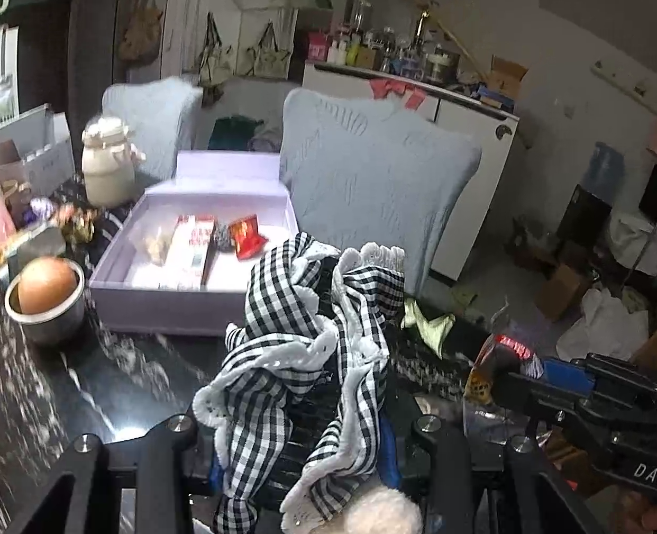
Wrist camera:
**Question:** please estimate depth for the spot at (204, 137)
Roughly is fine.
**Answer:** The camera is 210 centimetres from the spot at (204, 137).

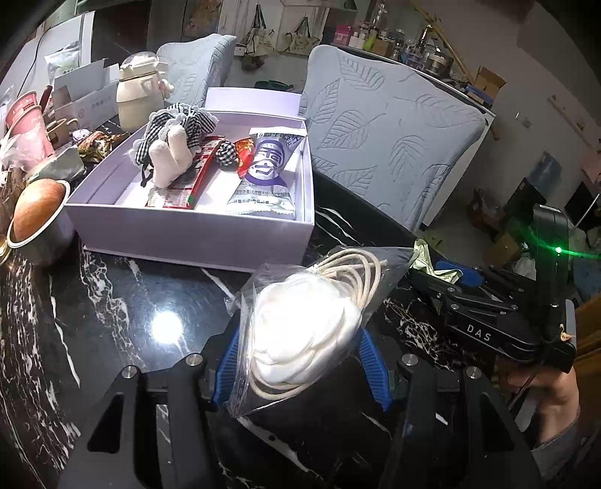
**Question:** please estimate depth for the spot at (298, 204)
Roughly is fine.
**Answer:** The camera is 22 centimetres from the spot at (298, 204).

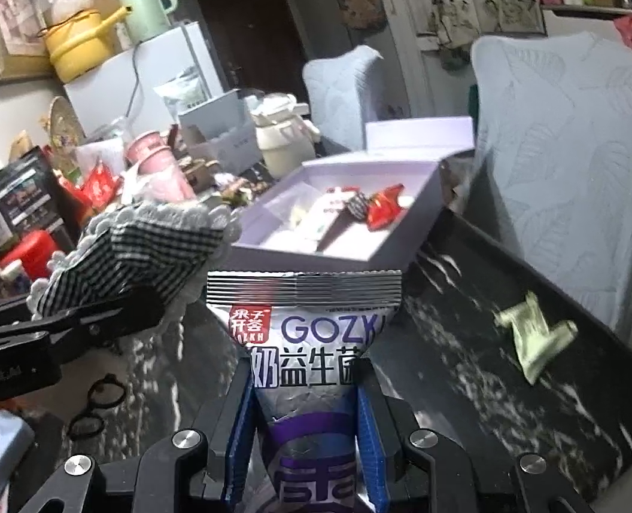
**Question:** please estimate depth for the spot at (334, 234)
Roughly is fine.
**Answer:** The camera is 46 centimetres from the spot at (334, 234).

